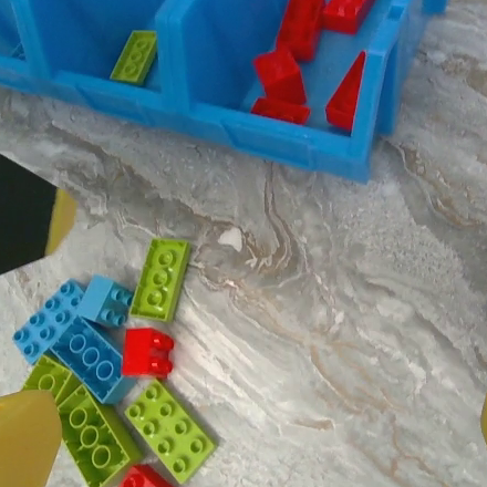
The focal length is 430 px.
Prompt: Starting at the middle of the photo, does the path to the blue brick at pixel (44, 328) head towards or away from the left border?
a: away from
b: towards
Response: b

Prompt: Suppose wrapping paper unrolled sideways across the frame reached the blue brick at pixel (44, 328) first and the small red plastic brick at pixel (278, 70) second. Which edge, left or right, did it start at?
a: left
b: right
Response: a

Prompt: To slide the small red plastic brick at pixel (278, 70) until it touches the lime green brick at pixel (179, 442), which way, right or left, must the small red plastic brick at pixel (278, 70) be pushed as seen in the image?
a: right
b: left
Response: b

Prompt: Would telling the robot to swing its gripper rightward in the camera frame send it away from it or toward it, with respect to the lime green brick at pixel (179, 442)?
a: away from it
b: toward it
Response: a

